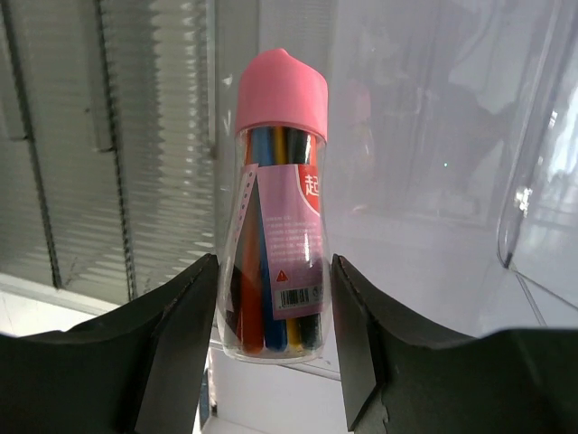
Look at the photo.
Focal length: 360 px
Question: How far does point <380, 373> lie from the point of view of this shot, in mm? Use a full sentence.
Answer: Point <380, 373> appears at a camera distance of 70 mm.

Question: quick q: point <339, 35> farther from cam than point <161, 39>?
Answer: Yep

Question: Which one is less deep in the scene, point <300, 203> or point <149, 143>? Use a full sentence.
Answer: In the comparison between point <300, 203> and point <149, 143>, the closer to the camera is point <300, 203>.

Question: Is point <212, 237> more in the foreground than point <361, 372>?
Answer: Nope

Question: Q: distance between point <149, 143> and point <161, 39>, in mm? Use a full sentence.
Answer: Taking depth into account, point <149, 143> and point <161, 39> are 43 mm apart.

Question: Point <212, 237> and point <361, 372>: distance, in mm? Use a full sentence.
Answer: From point <212, 237> to point <361, 372> it is 100 mm.

